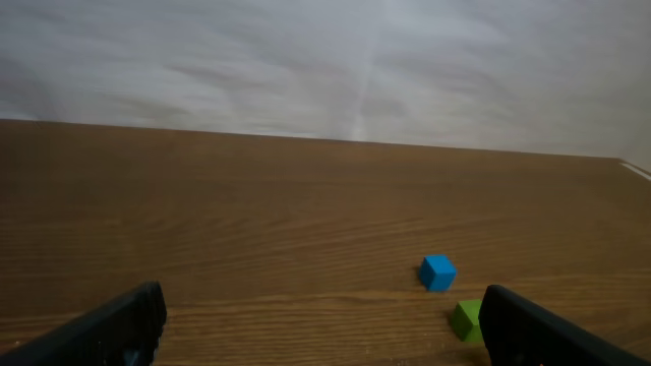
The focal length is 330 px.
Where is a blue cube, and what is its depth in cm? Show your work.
Pixel: (437, 273)
Edge pixels: (419, 272), (456, 272)
Span in pixels = 456 - 419 = 37 px
Physical span ≈ 3.7 cm
Depth = focal length · physical span / span in pixels = 330 · 3.7 / 37 = 33.0 cm
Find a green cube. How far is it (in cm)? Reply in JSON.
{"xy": [464, 321], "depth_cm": 30.0}
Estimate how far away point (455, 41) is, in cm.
61.4
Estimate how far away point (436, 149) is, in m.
0.719
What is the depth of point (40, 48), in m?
0.483
